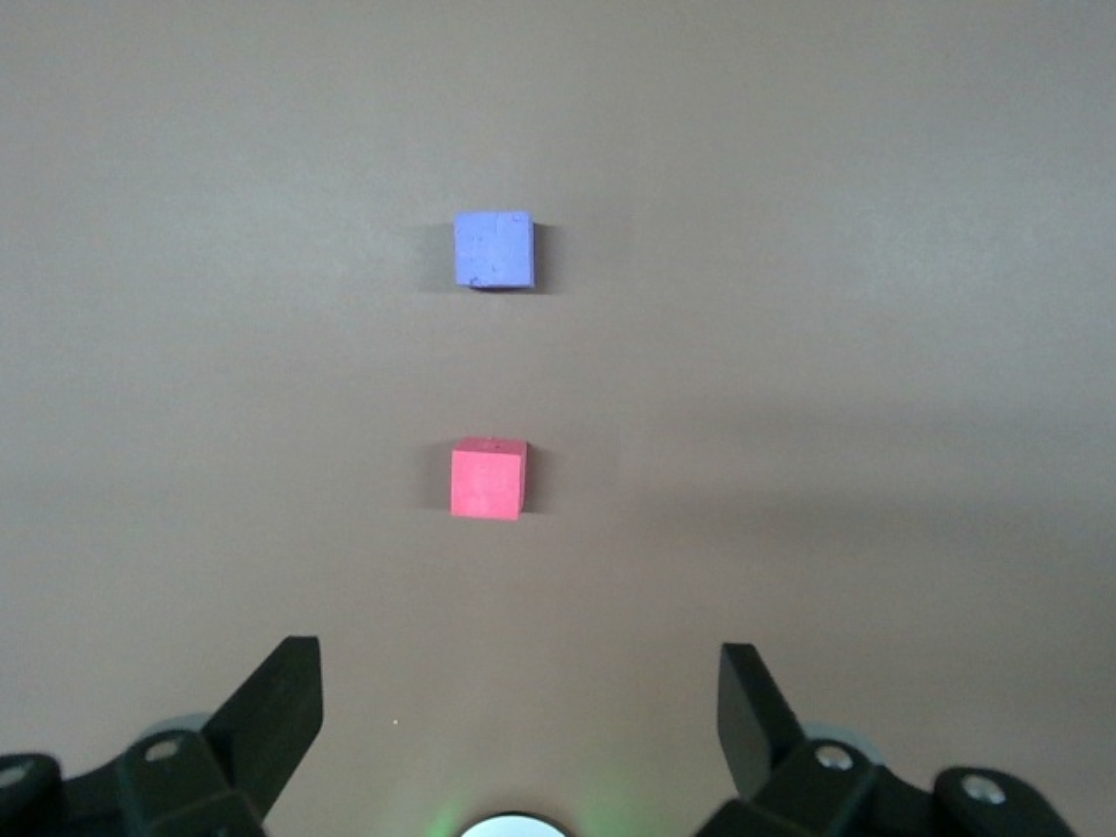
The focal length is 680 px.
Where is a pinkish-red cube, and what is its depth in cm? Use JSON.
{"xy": [490, 480], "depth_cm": 58.9}
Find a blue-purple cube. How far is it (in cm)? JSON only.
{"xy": [496, 250], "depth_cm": 55.6}
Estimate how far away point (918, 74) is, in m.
0.58
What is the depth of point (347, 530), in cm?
66.2
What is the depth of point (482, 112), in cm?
59.3
